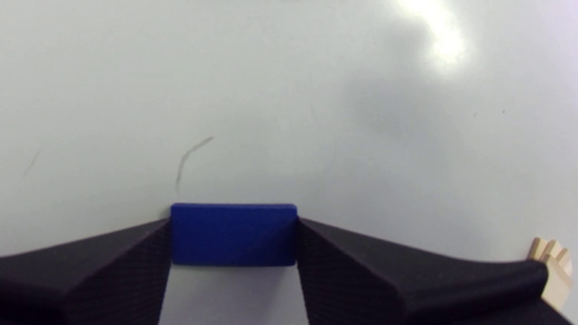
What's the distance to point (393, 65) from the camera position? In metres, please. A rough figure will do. That's 0.12 metres.
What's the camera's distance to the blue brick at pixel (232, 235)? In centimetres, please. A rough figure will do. Roughly 15 centimetres from the viewpoint.
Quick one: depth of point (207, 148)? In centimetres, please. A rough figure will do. Looks like 12 centimetres.
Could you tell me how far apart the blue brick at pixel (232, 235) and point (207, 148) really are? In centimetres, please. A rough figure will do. They're about 5 centimetres apart.
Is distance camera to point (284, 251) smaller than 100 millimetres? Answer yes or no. no
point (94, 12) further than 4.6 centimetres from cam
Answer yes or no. yes
